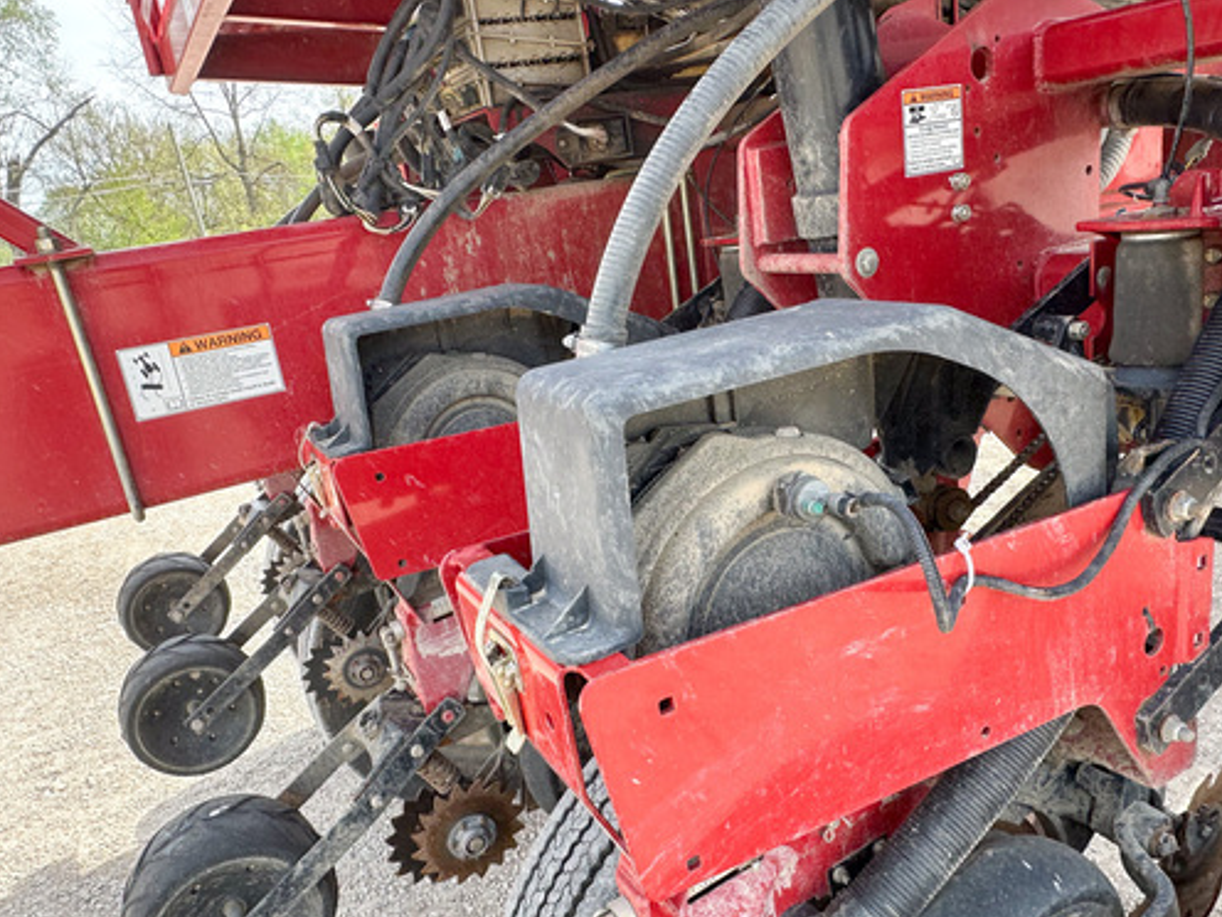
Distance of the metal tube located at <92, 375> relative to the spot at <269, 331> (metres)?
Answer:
Close to 0.28 m.
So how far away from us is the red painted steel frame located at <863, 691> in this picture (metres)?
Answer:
Roughly 1.08 m.
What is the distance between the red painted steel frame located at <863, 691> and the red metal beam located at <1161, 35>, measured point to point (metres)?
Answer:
Roughly 0.81 m.
